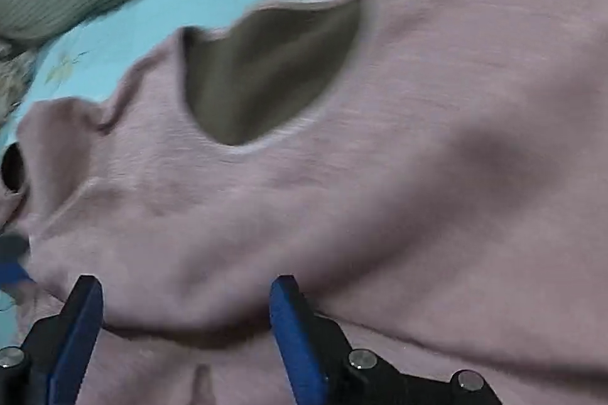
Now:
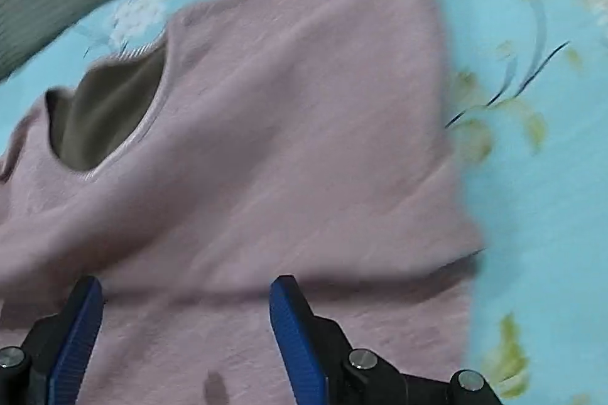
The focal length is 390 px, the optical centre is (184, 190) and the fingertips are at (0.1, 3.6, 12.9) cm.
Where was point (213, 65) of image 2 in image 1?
[431, 42]
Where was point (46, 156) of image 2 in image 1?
[173, 112]
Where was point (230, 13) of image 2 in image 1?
out of view
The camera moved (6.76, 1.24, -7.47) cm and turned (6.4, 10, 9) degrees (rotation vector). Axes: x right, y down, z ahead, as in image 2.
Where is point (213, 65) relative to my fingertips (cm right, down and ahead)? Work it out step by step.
In image 1: (431, 42)
Lens distortion: too large to triangulate
Depth by eye ≈ 24.9 cm
Right of the camera ≈ 1.9 cm
Down from the camera ≈ -8.3 cm
From the fingertips = (right, down, depth) - fingertips = (1.9, -8.3, 24.9) - (0.1, 3.6, 12.9) = (1.8, -11.9, 12.0) cm
Between the fingers? no
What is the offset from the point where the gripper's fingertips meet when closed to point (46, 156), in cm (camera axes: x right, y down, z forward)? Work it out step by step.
In image 1: (173, 112)
Lens distortion: too large to triangulate
Depth by eye ≈ 33.8 cm
Right of the camera ≈ -12.6 cm
Down from the camera ≈ -3.1 cm
From the fingertips = (right, down, depth) - fingertips = (-12.6, -3.1, 33.8) - (0.1, 3.6, 12.9) = (-12.7, -6.7, 20.9) cm
Between the fingers? no
